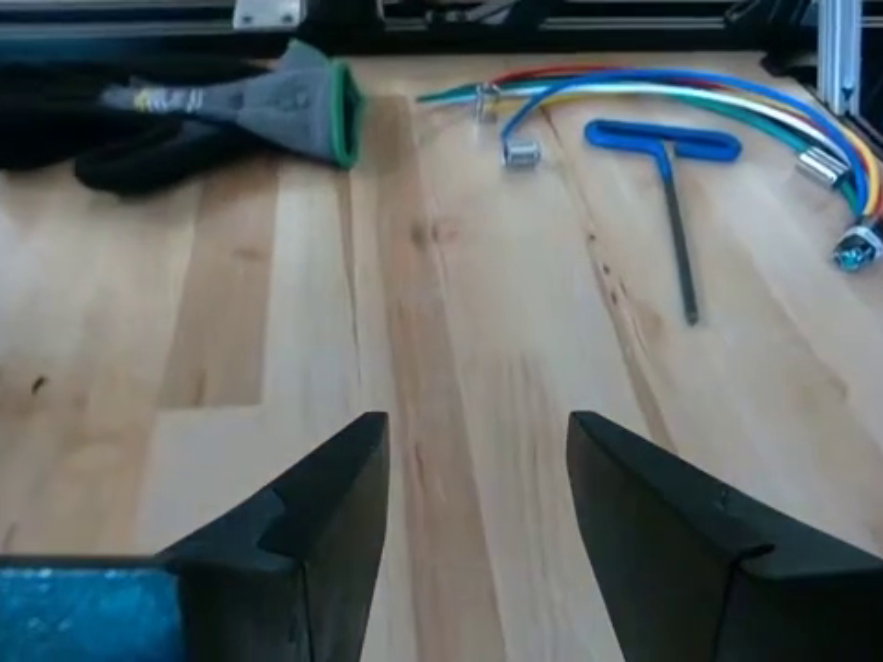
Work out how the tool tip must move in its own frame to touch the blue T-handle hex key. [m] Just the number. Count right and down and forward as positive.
[0.175, -0.039, 0.322]
